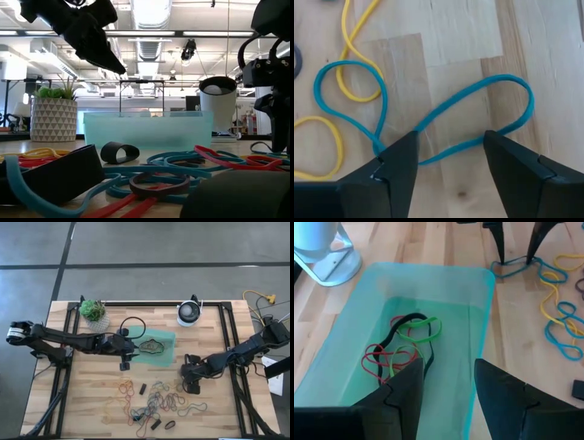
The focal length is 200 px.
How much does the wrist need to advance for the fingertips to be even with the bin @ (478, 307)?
In the gripper's forward direction, the gap from the tips to the bin @ (478, 307) measures 0.199 m.
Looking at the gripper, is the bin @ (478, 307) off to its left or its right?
Compared with the jaws, the bin @ (478, 307) is off to the right.
